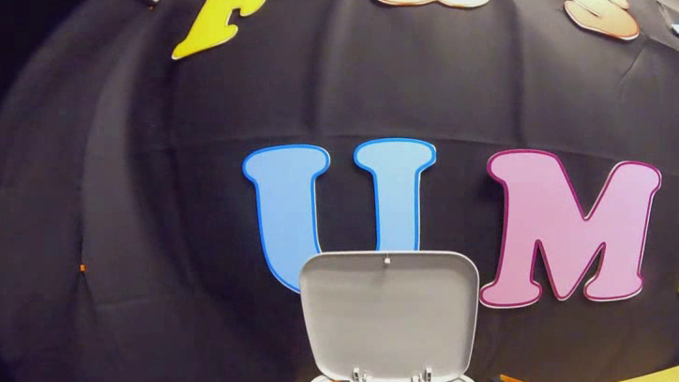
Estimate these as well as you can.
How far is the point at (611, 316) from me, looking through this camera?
36 cm.
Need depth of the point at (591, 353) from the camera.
38 cm.
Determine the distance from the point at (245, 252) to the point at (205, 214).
12 cm.
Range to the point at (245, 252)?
55 cm.
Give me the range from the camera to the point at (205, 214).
57 cm.
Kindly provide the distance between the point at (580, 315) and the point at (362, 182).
51 cm.
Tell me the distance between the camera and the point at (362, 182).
48 cm.
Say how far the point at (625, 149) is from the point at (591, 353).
50 cm.
